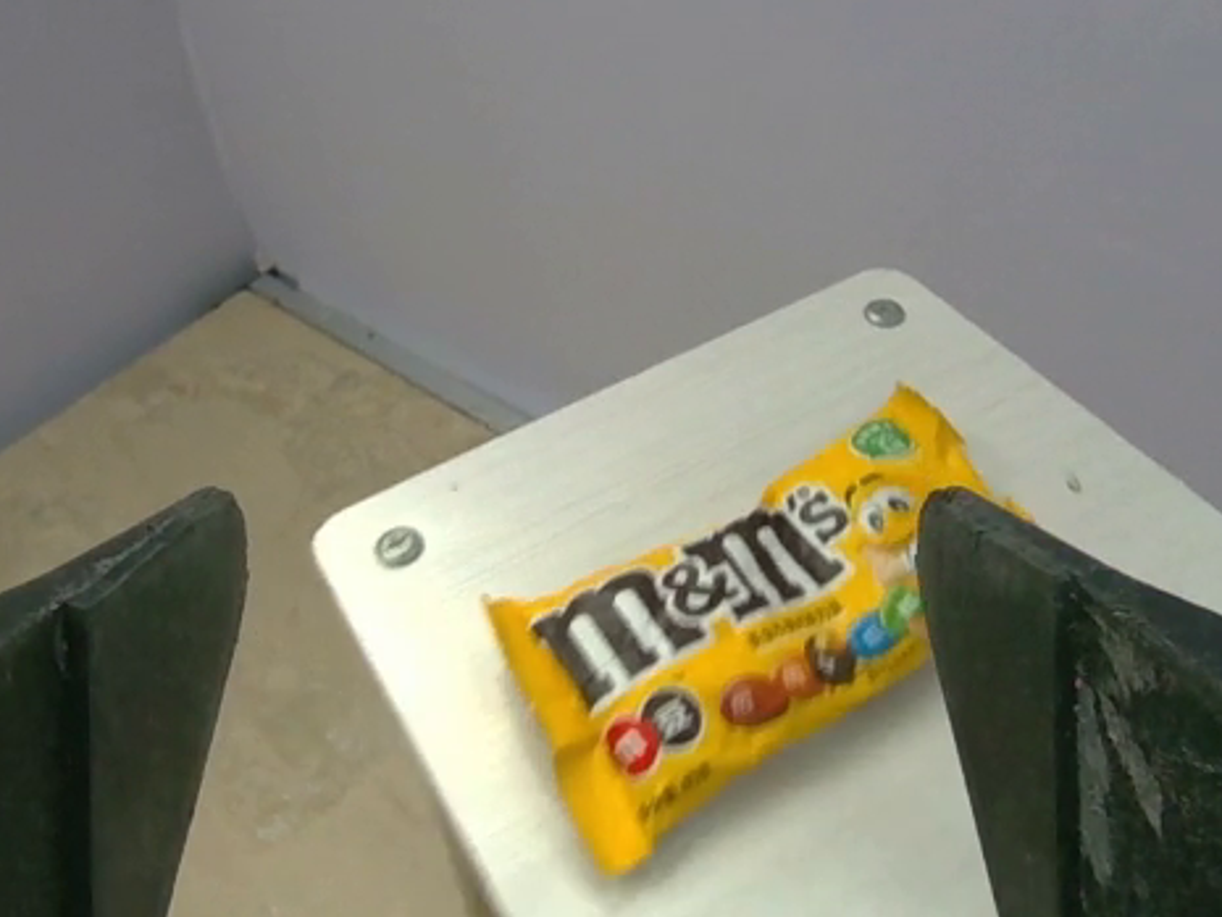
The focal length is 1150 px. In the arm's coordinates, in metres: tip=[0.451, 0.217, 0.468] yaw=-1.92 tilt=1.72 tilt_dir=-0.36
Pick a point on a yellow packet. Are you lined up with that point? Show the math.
Yellow packet: at (708, 650)
Going straight down, the gripper lands at: (622, 871)
Offset right in the picture ≈ 0.020 m
Offset up in the picture ≈ 0.039 m
Picture right, in the arm's axes = (cos(yaw), sin(yaw)) = (cos(-1.92), sin(-1.92)) = (-0.342, -0.940)
Picture up, in the arm's axes = (-sin(yaw), cos(yaw)) = (0.940, -0.342)
Move = offset right × picture right + offset up × picture up = 0.020 × (-0.342, -0.940) + 0.039 × (0.940, -0.342) = (0.030, -0.032) m
New position = tip + move = (0.451, 0.217) + (0.030, -0.032) = (0.481, 0.185) m
Distance to move = √(0.030² + (-0.032)²) = 0.044 m
Lined up (within 0.02 m)? 0.044 ≥ 0.02, so no
